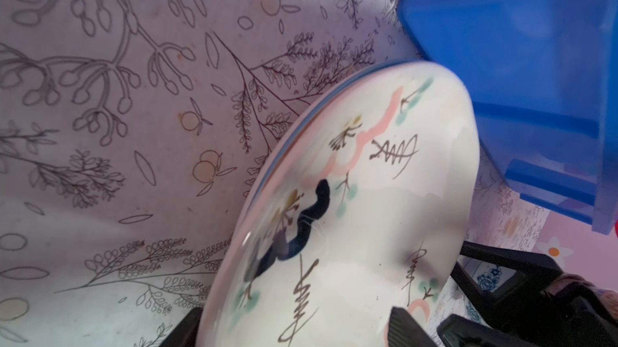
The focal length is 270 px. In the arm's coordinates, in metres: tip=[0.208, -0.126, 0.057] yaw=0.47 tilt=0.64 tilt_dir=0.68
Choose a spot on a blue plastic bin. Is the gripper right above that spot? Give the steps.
Blue plastic bin: at (543, 4)
Where the gripper would land: (235, 247)
Offset right in the picture ≈ 0.094 m
Offset up in the picture ≈ 0.099 m
Picture right, in the arm's axes = (cos(yaw), sin(yaw)) = (cos(0.47), sin(0.47)) = (0.892, 0.453)
Picture up, in the arm's axes = (-sin(yaw), cos(yaw)) = (-0.453, 0.892)
Move = offset right * picture right + offset up * picture up = 0.094 * (0.892, 0.453) + 0.099 * (-0.453, 0.892) = (0.039, 0.131) m
Target = tip + move = (0.208, -0.126) + (0.039, 0.131) = (0.247, 0.005) m
Length of the move = sqrt(0.039^2 + 0.131^2) = 0.137 m
Lined up (within 0.02 m)? 0.137 >= 0.02, so no
